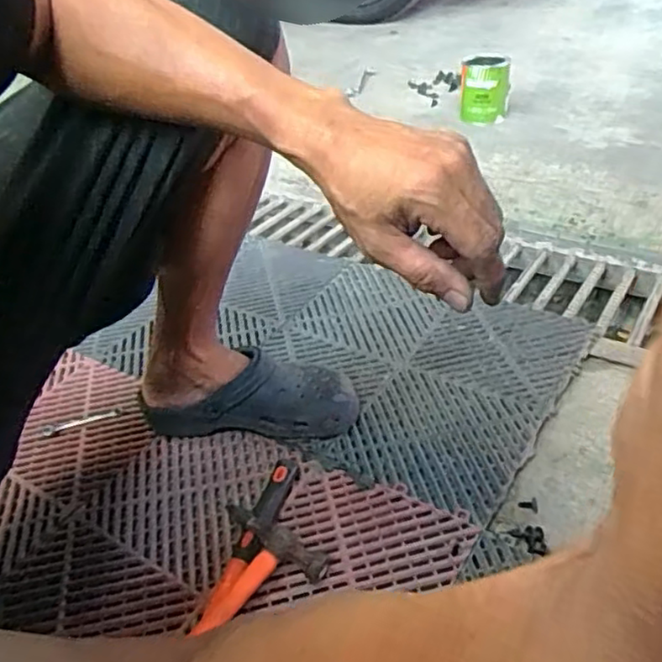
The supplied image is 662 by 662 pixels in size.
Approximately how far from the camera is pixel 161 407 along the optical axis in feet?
2.578

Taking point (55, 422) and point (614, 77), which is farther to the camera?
point (614, 77)

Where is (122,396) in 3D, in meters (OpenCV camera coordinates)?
(-0.282, 0.089, 0.877)

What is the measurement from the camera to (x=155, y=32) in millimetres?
418

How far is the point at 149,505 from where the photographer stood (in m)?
0.735

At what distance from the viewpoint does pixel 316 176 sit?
40.5 cm

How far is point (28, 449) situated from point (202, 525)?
27.8 cm

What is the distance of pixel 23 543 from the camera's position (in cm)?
70.3

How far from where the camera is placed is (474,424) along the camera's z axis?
78.7 cm

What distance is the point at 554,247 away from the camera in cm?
113.1

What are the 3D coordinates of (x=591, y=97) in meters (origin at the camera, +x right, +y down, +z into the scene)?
(0.654, -0.584, 1.627)

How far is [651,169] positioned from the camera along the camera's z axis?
1.279 metres

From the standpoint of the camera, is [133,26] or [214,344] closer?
[133,26]

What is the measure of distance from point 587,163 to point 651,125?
253 mm

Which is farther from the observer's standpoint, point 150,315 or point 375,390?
point 150,315

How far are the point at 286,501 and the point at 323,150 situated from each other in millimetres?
431

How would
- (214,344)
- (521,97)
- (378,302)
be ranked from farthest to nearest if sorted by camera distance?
(521,97)
(378,302)
(214,344)

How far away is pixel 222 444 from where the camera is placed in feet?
2.597

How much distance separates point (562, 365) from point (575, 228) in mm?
420

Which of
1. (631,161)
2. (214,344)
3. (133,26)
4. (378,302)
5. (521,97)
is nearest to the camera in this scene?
(133,26)

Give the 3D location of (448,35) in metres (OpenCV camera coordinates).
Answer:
(0.409, -1.031, 2.268)

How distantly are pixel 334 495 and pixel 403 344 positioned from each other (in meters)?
0.283

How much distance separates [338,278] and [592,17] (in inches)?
72.24
